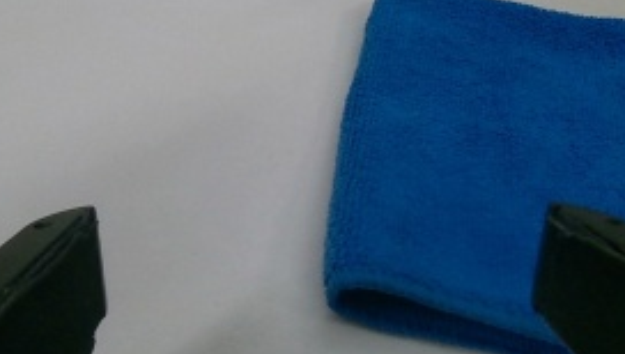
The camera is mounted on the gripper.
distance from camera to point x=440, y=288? From the viewpoint of this photo, point x=440, y=288 is 14.4 cm away.
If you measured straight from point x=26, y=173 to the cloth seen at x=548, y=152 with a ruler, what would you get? As the crow flies, point x=26, y=173 to the cloth seen at x=548, y=152 is 18.3 cm.
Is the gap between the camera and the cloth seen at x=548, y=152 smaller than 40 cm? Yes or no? yes
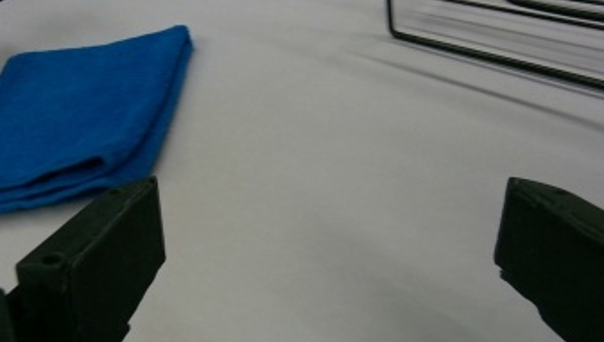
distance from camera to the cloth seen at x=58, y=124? From the viewpoint of this photo, the cloth seen at x=58, y=124 is 25.6 cm away.
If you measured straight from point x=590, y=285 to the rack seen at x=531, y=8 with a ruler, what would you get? As the crow flies, point x=590, y=285 to the rack seen at x=531, y=8 is 22.3 cm.
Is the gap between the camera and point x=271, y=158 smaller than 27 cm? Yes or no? yes
